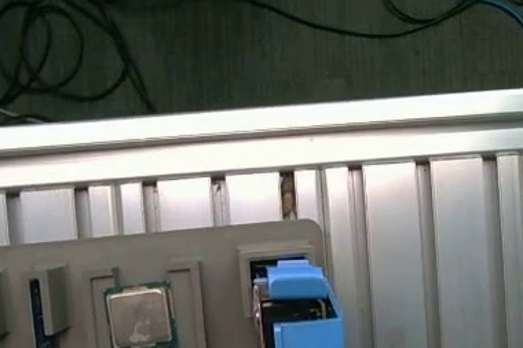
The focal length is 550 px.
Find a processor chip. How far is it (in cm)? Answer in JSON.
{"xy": [138, 311], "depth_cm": 29.9}
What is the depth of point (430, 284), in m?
0.324
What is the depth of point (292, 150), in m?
0.318
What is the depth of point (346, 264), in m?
0.321
